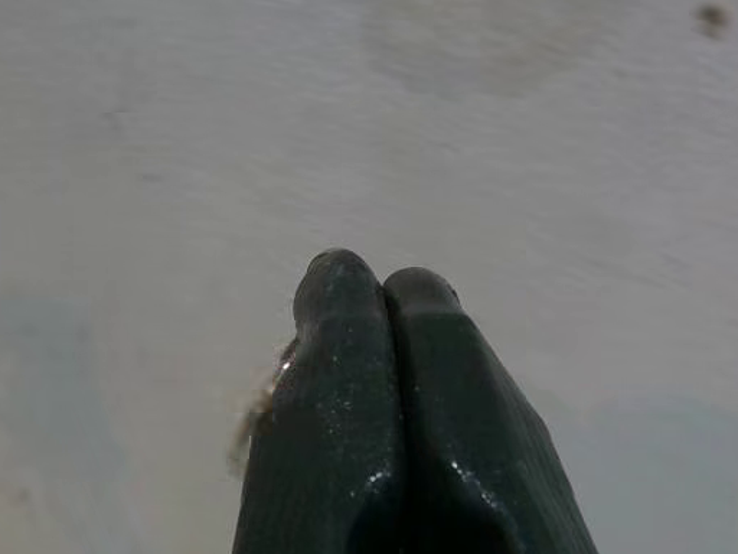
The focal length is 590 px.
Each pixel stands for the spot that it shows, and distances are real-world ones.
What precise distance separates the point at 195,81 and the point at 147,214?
0.220 feet

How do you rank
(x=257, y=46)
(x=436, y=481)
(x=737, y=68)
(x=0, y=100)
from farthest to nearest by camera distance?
(x=0, y=100) → (x=257, y=46) → (x=737, y=68) → (x=436, y=481)

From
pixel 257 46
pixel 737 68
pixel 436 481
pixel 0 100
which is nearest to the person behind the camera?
pixel 436 481

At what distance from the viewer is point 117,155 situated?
24.5 cm

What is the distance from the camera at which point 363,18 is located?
0.636 ft

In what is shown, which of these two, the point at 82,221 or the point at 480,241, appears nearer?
the point at 480,241

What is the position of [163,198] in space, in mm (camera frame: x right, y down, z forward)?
(-90, -34, 249)

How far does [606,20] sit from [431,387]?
0.500 feet

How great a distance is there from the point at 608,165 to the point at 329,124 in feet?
0.317

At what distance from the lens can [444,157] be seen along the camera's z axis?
208 millimetres

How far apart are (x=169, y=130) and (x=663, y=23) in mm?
177

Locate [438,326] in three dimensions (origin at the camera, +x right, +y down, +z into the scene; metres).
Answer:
(0.008, 0.006, 0.073)

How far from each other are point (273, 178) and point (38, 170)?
0.394ft

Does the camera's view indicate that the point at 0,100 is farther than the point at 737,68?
Yes

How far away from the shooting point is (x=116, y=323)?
0.293 metres

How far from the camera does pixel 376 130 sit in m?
0.210

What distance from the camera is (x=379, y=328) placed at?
7.3cm

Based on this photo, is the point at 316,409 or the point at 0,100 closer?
the point at 316,409

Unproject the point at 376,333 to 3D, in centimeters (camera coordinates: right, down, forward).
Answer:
(0.1, 0.7, 7.2)

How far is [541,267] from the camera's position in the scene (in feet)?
0.699

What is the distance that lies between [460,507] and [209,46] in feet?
0.655

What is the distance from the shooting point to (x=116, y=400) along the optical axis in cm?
32.2

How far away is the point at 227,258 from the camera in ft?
0.831
